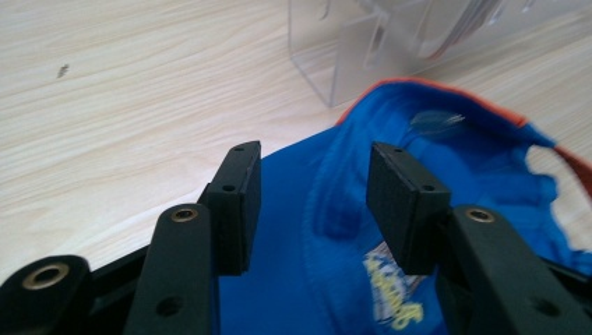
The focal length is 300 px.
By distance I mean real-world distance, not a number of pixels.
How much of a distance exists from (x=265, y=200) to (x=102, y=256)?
9.8 centimetres

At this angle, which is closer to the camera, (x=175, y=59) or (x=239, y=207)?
(x=239, y=207)

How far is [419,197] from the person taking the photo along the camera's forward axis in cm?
7.4

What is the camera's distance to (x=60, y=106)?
0.22 m

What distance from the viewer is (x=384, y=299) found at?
0.481 ft

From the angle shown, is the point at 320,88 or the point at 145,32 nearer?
the point at 320,88

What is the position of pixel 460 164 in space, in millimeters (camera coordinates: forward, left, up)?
(152, -84, 1)

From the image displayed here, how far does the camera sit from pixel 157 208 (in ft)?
0.59

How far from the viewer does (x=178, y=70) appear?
0.794 feet

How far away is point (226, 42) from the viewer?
26.2cm

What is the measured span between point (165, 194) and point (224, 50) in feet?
0.45

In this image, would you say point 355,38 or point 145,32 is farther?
point 145,32

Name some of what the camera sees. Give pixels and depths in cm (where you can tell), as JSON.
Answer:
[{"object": "blue cap", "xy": [328, 231], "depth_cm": 15.6}, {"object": "clear rack", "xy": [349, 63]}]

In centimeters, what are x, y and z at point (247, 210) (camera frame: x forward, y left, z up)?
(8.3, 1.3, -1.2)

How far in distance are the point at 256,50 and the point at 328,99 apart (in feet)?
0.27

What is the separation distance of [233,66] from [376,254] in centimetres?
18.0

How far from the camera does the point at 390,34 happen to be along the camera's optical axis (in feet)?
0.62

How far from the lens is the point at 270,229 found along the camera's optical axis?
0.497 feet
